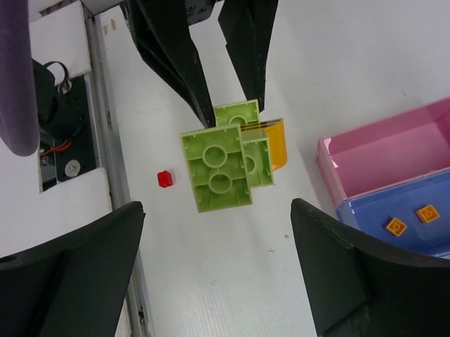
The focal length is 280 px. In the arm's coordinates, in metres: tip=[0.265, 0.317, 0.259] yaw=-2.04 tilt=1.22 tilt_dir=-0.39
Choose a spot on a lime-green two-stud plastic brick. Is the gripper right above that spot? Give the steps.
Lime-green two-stud plastic brick: pixel (213, 150)
Where the gripper would land: (221, 210)
Offset right in the image ≈ 0.000 m
Offset up in the image ≈ 0.028 m
Image right, in the arm's axes = (cos(yaw), sin(yaw)) = (cos(-2.04), sin(-2.04)) = (-0.452, -0.892)
Image up, in the arm's axes = (-sin(yaw), cos(yaw)) = (0.892, -0.452)
Move = offset right × image right + offset up × image up = 0.000 × (-0.452, -0.892) + 0.028 × (0.892, -0.452) = (0.025, -0.013) m
Goal = tip + move = (0.265, 0.317) + (0.025, -0.013) = (0.290, 0.304) m
Distance to move = √(0.025² + (-0.013)²) = 0.028 m
Lined up (within 0.02 m)? 0.028 ≥ 0.02, so no
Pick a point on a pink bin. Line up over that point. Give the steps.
Pink bin: pixel (396, 150)
Where the gripper would land: (221, 210)
Offset right in the image ≈ 0.182 m
Offset up in the image ≈ 0.109 m
Image right, in the arm's axes = (cos(yaw), sin(yaw)) = (cos(-2.04), sin(-2.04)) = (-0.452, -0.892)
Image up, in the arm's axes = (-sin(yaw), cos(yaw)) = (0.892, -0.452)
Move = offset right × image right + offset up × image up = 0.182 × (-0.452, -0.892) + 0.109 × (0.892, -0.452) = (0.015, -0.212) m
Goal = tip + move = (0.265, 0.317) + (0.015, -0.212) = (0.280, 0.105) m
Distance to move = √(0.015² + (-0.212)²) = 0.213 m
Lined up before the move (within 0.02 m)? 0.213 ≥ 0.02, so no
